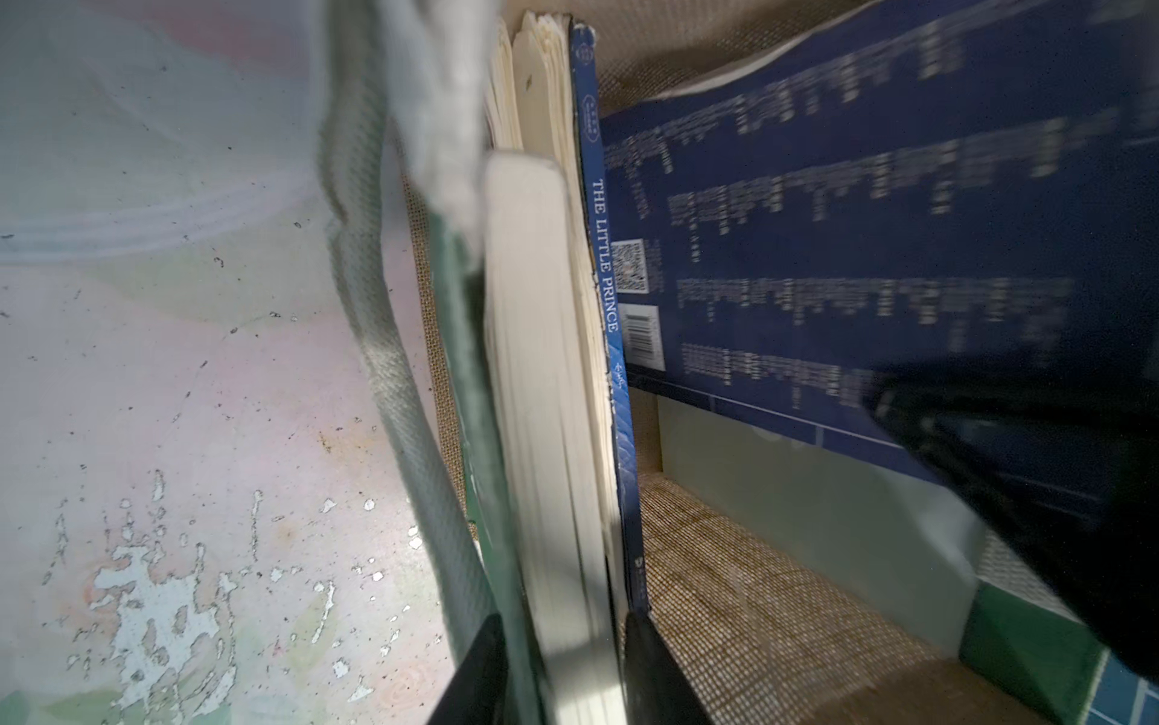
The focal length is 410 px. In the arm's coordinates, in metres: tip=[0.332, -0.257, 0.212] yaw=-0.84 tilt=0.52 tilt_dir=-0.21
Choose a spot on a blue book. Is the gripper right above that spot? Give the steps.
Blue book: pixel (891, 205)
Spot straight below the gripper: (447, 409)
Gap right in the image: about 0.076 m
Gap up in the image: about 0.086 m
Image right, in the arm's axes = (cos(yaw), sin(yaw)) = (cos(-0.84), sin(-0.84)) = (0.667, -0.745)
Image up, in the arm's axes = (-sin(yaw), cos(yaw)) = (0.745, 0.667)
Move = gap right * image right + gap up * image up = 0.076 * (0.667, -0.745) + 0.086 * (0.745, 0.667) = (0.115, 0.001) m
New position = tip + move = (0.332, -0.257) + (0.115, 0.001) = (0.447, -0.256) m
Length of the move = sqrt(0.115^2 + 0.001^2) = 0.115 m
Lined up (within 0.02 m)? 0.115 >= 0.02, so no
